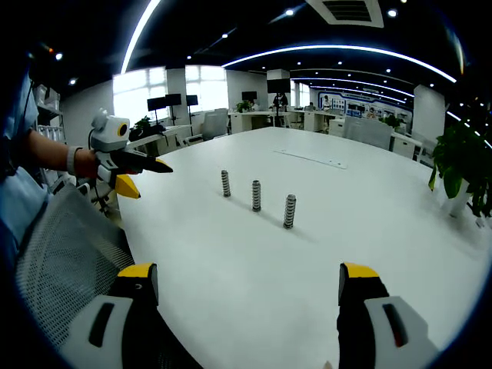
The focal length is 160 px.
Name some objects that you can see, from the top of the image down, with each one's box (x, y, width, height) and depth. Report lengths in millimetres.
black monitor: [267, 78, 24, 15]; 3137 mm
black monitor: [242, 91, 16, 10]; 5342 mm
black monitor: [165, 94, 16, 12]; 3643 mm
black monitor: [186, 95, 12, 11]; 4121 mm
black monitor: [147, 97, 20, 14]; 3237 mm
green potted plant: [237, 101, 15, 12]; 4098 mm
gray mesh chair: [183, 109, 45, 36]; 2417 mm
white desk: [229, 111, 74, 23]; 3828 mm
white desk: [304, 111, 31, 20]; 4535 mm
green potted plant: [129, 116, 22, 25]; 1702 mm
gray mesh chair: [362, 119, 31, 31]; 945 mm
white desk: [119, 128, 371, 241]; 250 mm
metal spring: [221, 170, 10, 27]; 331 mm
metal spring: [252, 180, 9, 32]; 279 mm
metal spring: [283, 194, 13, 35]; 233 mm

